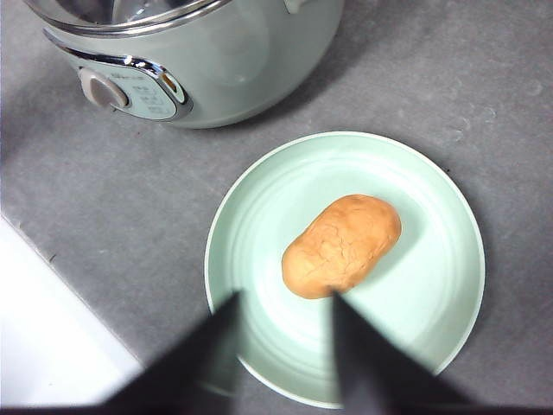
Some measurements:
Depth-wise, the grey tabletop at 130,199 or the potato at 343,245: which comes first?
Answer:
the potato
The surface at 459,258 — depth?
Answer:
about 28.0 cm
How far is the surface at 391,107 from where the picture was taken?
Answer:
about 33.9 cm
